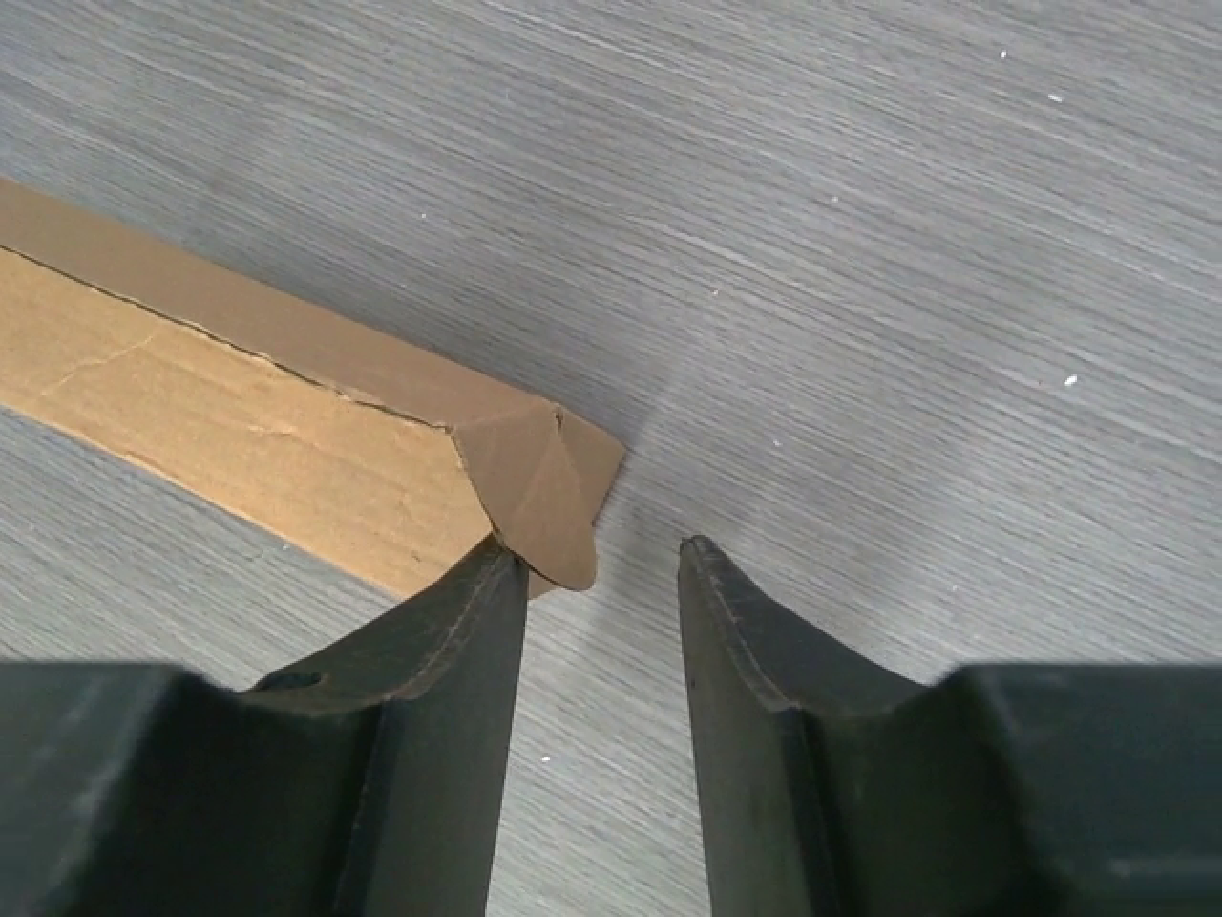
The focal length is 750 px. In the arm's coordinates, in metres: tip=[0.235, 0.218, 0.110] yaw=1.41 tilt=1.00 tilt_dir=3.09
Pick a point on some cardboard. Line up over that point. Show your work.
Cardboard: pixel (371, 449)
Where the gripper would land: (654, 546)
Error right in the image ≈ -0.042 m
Error up in the image ≈ 0.019 m
Image right, in the arm's axes = (cos(yaw), sin(yaw)) = (cos(1.41), sin(1.41)) = (0.160, 0.987)
Image up, in the arm's axes = (-sin(yaw), cos(yaw)) = (-0.987, 0.160)
Move = error right × image right + error up × image up = -0.042 × (0.160, 0.987) + 0.019 × (-0.987, 0.160) = (-0.025, -0.038) m
New position = tip + move = (0.235, 0.218) + (-0.025, -0.038) = (0.210, 0.180) m
Distance to move = √((-0.025)² + (-0.038)²) = 0.045 m
Already lined up (within 0.02 m)? 0.045 ≥ 0.02, so no
